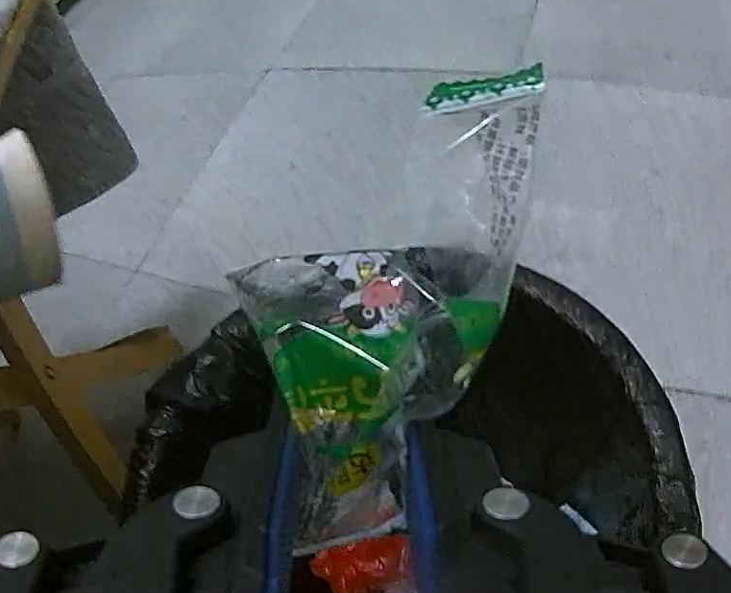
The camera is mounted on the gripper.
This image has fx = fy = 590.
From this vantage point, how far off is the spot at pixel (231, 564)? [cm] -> It's about 6.9 centimeters away.
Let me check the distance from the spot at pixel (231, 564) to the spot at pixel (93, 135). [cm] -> Estimated: 62.3 centimeters.
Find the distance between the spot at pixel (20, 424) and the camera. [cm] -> Close to 78.3 centimeters.
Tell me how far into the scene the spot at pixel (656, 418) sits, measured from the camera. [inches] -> Somewhere near 11.2 inches.
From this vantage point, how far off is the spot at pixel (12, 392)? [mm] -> I'd say 404 millimeters.
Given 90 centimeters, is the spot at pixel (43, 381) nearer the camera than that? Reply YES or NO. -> YES.
